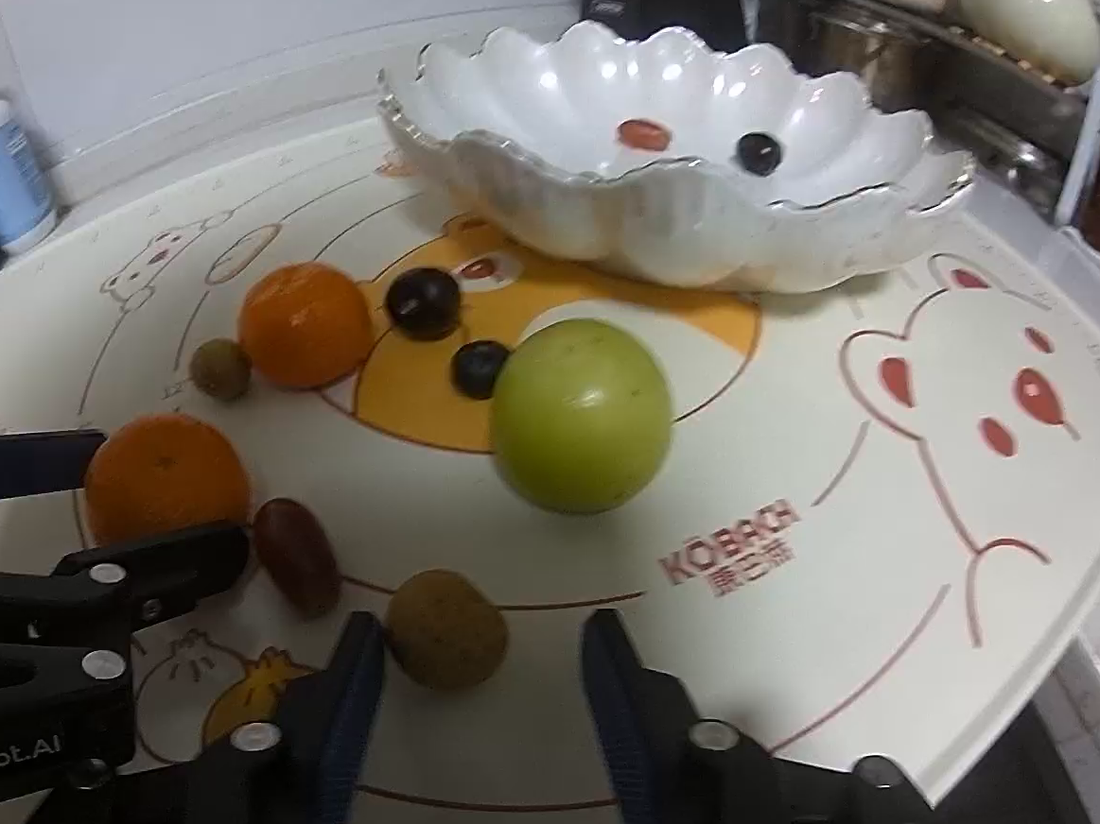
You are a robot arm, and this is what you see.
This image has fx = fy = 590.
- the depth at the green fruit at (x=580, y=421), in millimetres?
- 132 mm
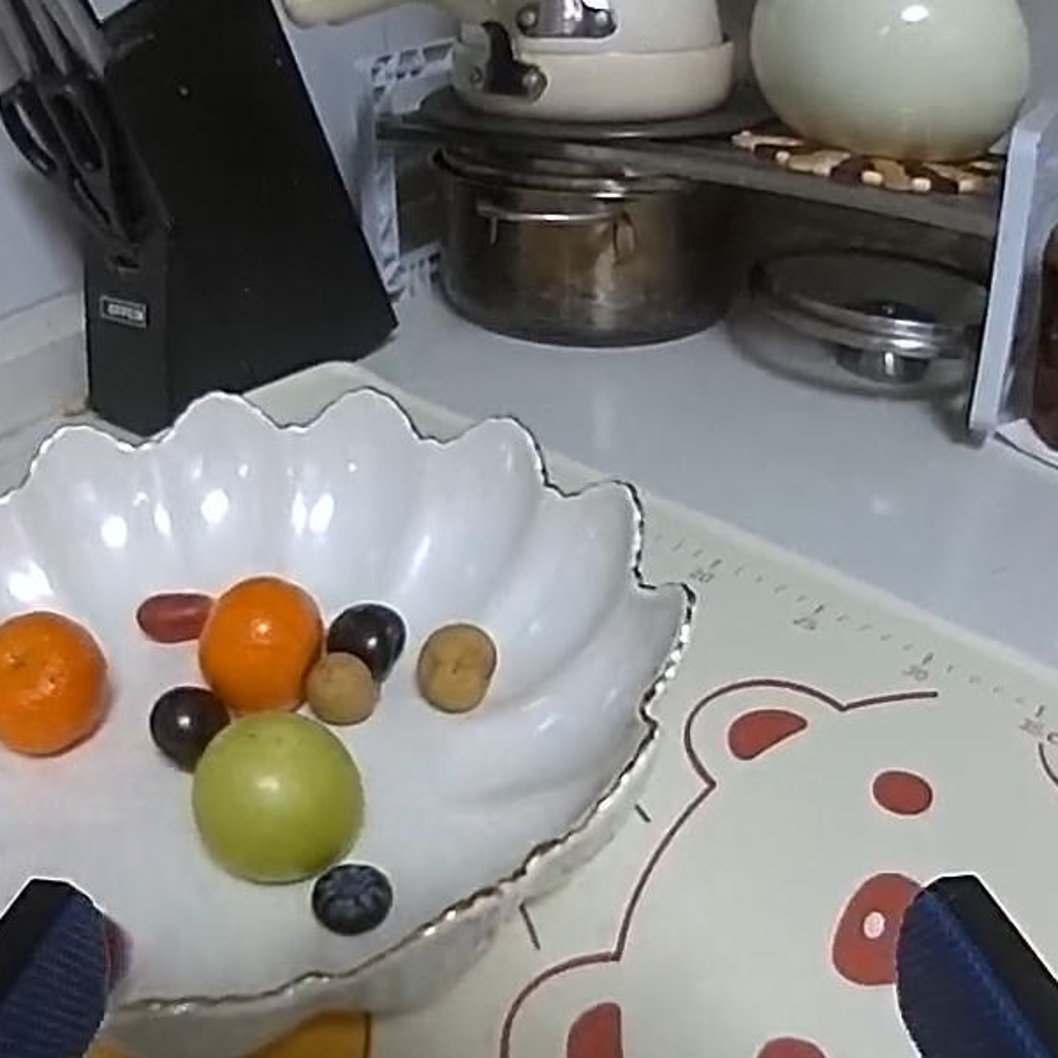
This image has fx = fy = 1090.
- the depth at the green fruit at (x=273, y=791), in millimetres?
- 282 mm
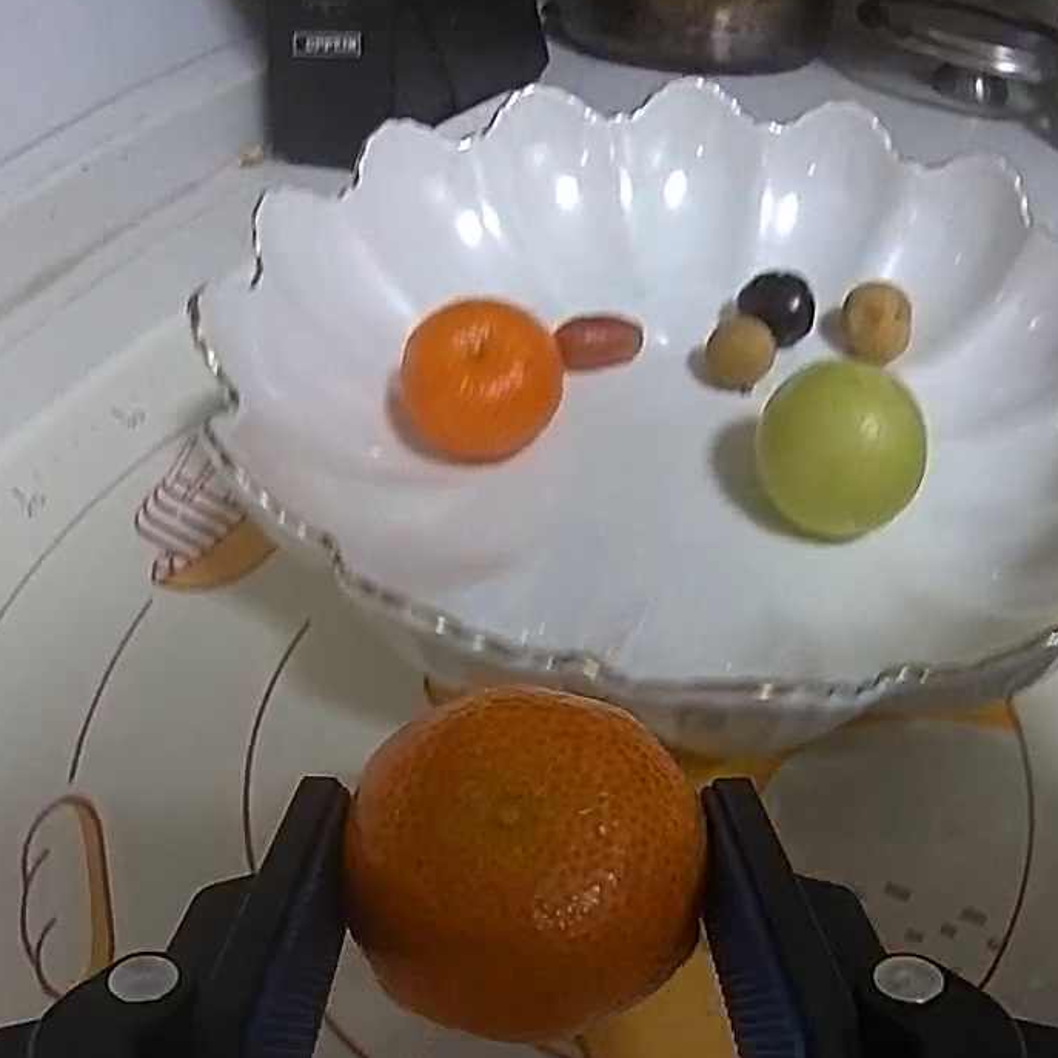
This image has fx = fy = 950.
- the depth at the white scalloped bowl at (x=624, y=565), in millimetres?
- 255 mm
